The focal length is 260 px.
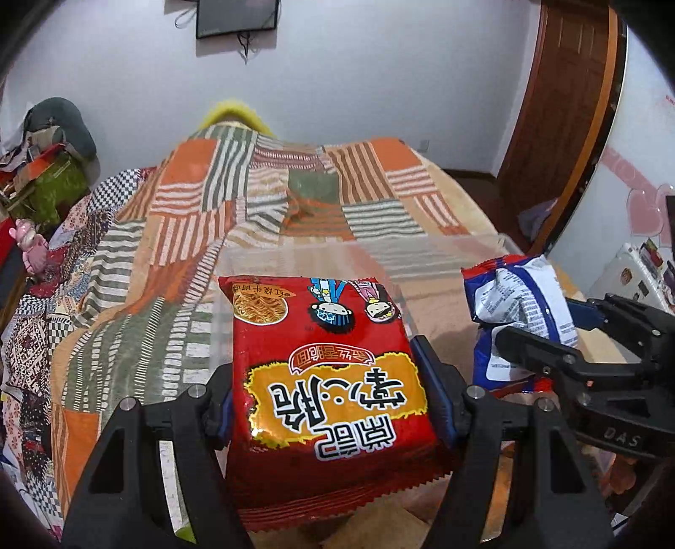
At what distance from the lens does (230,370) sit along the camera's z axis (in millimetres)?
85

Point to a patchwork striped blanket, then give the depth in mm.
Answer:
(252,202), 430 mm

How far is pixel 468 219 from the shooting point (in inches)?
19.06

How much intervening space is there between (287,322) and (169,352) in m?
0.159

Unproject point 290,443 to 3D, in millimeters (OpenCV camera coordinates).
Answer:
(-14, 51, 64)

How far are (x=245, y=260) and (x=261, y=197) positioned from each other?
0.180m

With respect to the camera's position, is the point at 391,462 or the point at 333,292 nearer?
the point at 391,462

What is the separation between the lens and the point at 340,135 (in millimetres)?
1433

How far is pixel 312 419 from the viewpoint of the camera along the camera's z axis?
71 millimetres

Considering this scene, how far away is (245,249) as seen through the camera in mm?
329

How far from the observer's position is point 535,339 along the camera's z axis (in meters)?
0.101

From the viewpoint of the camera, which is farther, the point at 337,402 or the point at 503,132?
the point at 503,132

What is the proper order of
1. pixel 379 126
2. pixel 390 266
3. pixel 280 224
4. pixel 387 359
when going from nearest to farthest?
pixel 387 359 → pixel 390 266 → pixel 280 224 → pixel 379 126

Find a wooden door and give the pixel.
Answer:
(561, 105)

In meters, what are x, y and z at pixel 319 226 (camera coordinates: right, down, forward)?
(-0.033, -0.079, 0.435)

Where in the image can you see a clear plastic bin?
(295, 257)

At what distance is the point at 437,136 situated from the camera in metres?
1.602

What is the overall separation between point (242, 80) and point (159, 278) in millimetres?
1214

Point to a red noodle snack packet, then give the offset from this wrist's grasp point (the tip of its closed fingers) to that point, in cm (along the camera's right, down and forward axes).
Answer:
(329,380), offset (-0.3, 0.2, -4.7)

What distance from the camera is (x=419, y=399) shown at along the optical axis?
0.264 feet

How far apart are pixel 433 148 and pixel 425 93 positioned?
451 mm
